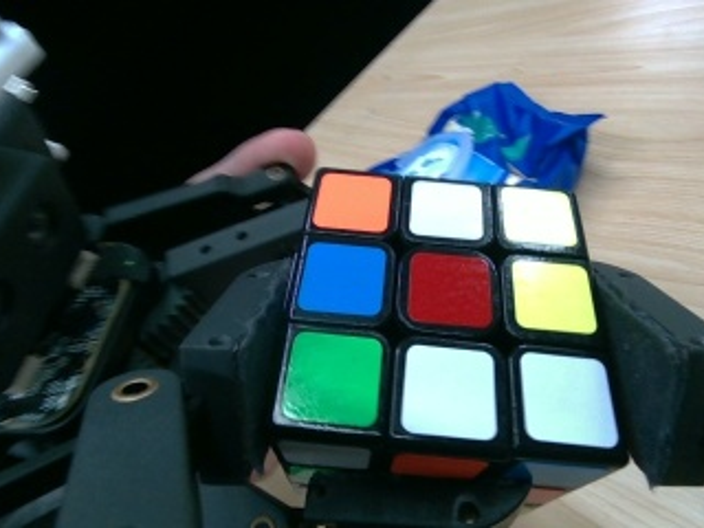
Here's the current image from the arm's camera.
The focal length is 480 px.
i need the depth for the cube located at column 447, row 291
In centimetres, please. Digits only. 8.2
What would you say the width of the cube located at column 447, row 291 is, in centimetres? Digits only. 5.3
